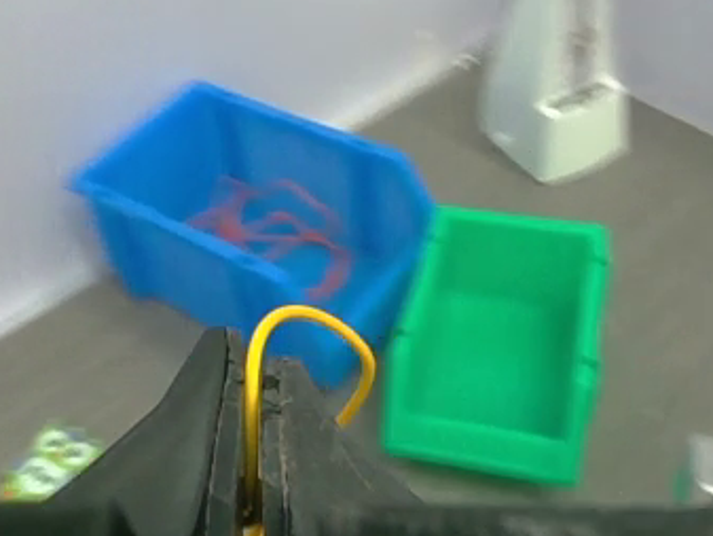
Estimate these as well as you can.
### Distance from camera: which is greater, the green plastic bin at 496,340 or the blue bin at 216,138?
My answer is the blue bin.

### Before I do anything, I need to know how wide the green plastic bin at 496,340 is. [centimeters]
Something like 12.4 cm.

